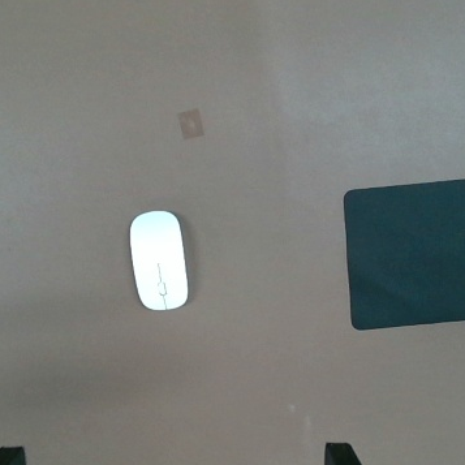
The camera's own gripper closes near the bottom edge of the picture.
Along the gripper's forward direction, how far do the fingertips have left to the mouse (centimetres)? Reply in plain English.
The mouse is 40.3cm ahead.
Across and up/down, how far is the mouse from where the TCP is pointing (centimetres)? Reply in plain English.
Just 4.8cm left and 4.0cm up.
